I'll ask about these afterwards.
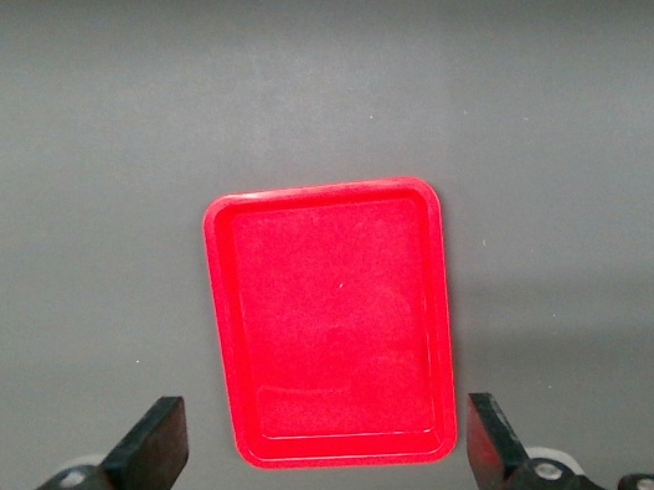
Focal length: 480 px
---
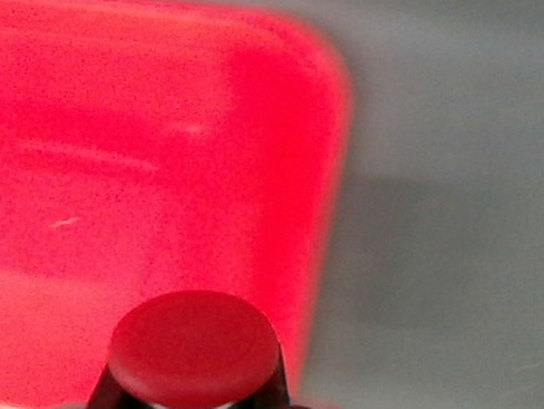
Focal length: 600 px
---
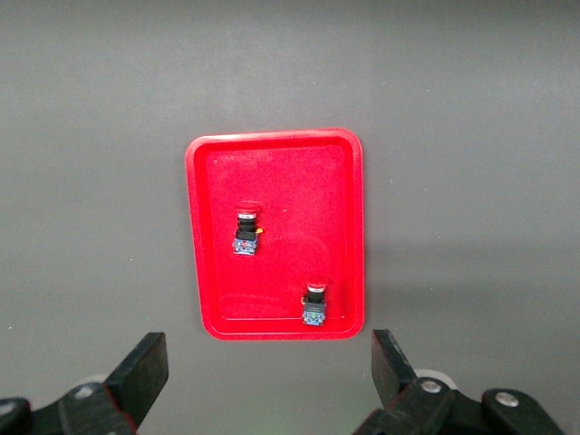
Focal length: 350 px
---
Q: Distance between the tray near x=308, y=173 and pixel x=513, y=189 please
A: 31.4 centimeters
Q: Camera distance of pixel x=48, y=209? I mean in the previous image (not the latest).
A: 28.5 centimeters
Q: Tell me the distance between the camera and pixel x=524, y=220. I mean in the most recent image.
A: 54.0 centimeters
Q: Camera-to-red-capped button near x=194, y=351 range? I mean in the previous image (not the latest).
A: 13.2 centimeters
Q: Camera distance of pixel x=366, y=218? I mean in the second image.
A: 27.4 centimeters
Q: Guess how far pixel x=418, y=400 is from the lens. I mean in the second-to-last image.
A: 33.9 centimeters
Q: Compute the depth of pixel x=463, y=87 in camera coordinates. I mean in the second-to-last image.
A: 23.6 centimeters
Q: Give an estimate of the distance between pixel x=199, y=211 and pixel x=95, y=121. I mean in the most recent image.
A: 22.2 centimeters
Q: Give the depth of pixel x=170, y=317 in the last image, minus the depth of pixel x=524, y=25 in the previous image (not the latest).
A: 39.3 centimeters
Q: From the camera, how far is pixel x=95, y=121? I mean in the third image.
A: 55.7 centimeters
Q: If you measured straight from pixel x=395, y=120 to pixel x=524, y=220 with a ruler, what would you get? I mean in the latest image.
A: 25.4 centimeters
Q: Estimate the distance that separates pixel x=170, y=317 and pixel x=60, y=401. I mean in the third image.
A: 54.4 centimeters
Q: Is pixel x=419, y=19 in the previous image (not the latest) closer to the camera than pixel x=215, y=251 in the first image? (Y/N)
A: Y
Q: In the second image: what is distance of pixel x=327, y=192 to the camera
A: 26.3 centimeters
